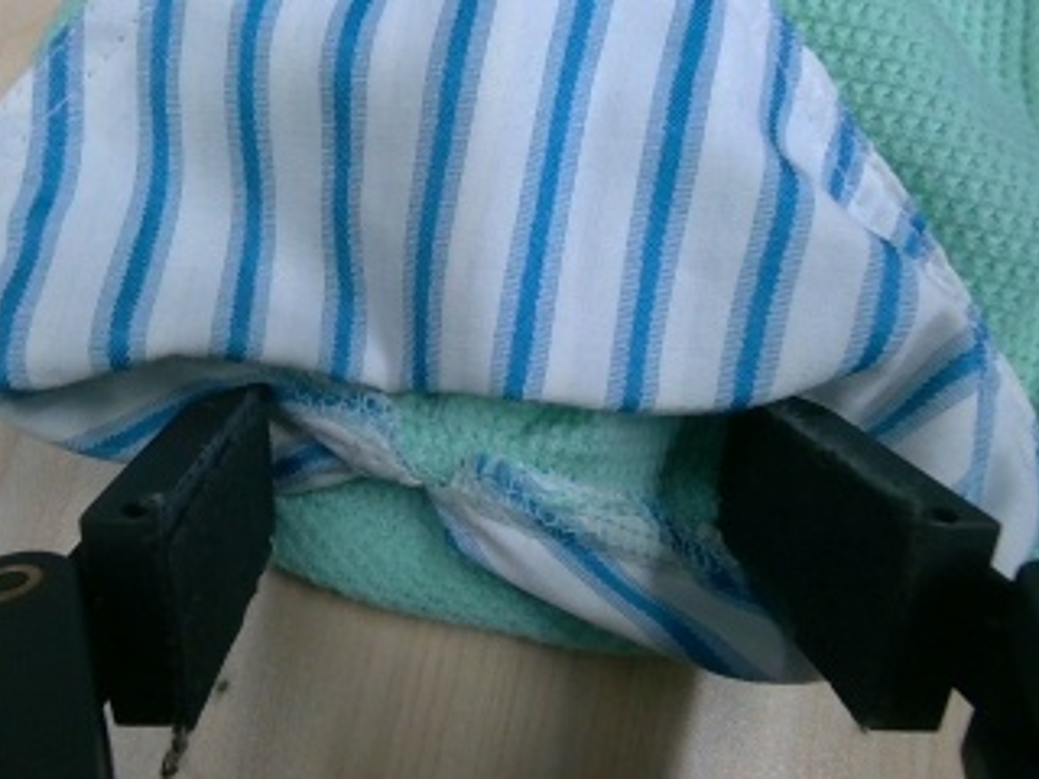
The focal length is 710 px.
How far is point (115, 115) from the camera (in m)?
0.081
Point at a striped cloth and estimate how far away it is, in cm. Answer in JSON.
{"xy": [355, 202], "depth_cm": 7.7}
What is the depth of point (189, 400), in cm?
8.5
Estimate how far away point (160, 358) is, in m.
0.081
